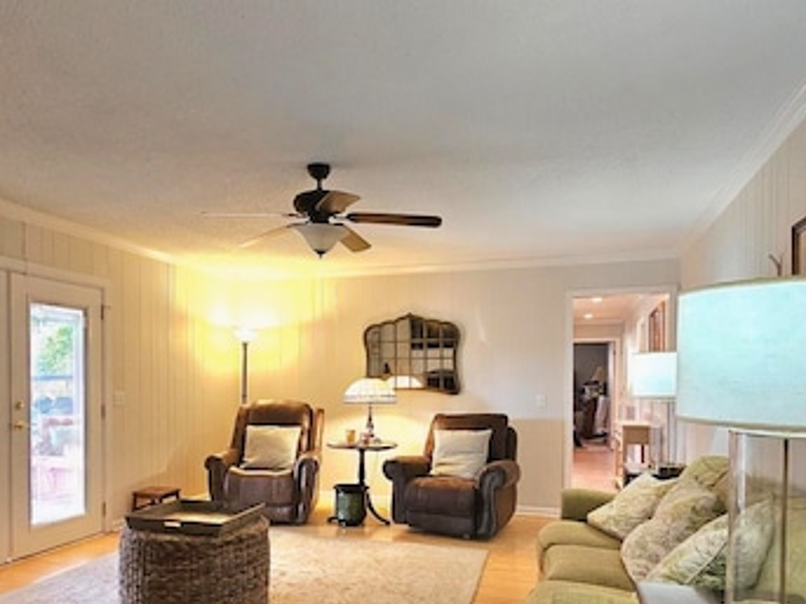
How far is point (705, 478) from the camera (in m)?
2.96
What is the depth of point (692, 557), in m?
1.92
